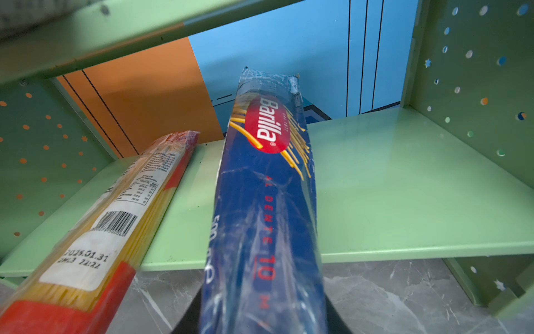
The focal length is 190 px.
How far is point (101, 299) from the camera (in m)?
0.127
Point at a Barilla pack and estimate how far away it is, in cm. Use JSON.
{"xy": [266, 188], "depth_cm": 8.8}
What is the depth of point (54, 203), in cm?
26.3
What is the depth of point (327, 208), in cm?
16.3
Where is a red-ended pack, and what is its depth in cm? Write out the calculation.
Pixel: (116, 216)
Edge pixels: (81, 217), (138, 268)
Size in pixels = sqrt((138 - 81)^2 + (268 - 217)^2) = 76 px
Actual size ≈ 6.8 cm
Depth = focal length * actual size / size in pixels = 190 * 6.8 / 76 = 17.0 cm
